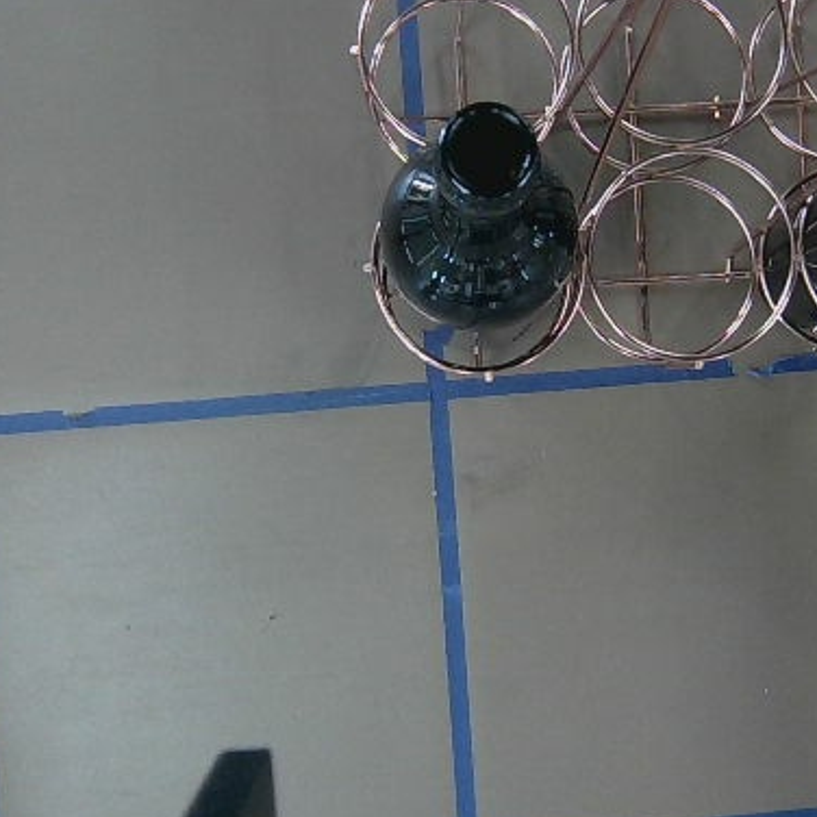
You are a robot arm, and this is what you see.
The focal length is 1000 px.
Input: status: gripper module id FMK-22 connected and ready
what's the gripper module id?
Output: it's FMK-22
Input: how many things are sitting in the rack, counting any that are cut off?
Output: there are two, one in full view and one cut off at the right edge.
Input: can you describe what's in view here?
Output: a copper-coloured wire rack made of rings sits at the top right of a grey surface marked with blue tape lines. a shiny dark bottle or vase stands in one of the rings, and another dark object is partly visible at the right edge. a blurry dark shape, probably part of the gripper, pokes in at the bottom.
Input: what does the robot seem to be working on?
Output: it looks like it's putting dark bottle-like things into a wire rack or taking them out.
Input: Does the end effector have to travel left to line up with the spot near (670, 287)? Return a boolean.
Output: False
